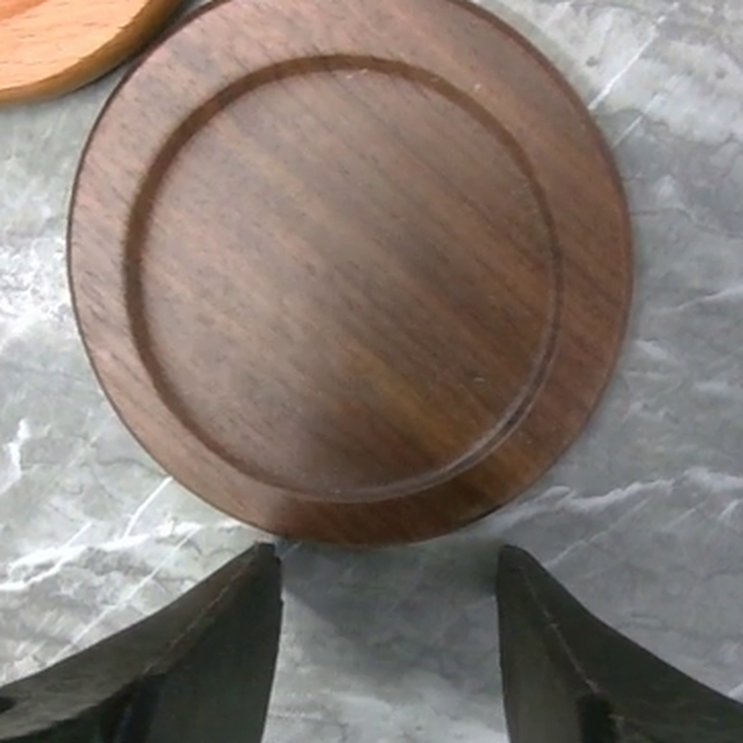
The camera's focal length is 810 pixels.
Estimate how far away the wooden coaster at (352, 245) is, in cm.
12.7
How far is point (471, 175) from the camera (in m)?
0.121
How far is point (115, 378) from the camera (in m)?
0.134
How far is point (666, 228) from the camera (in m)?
0.127
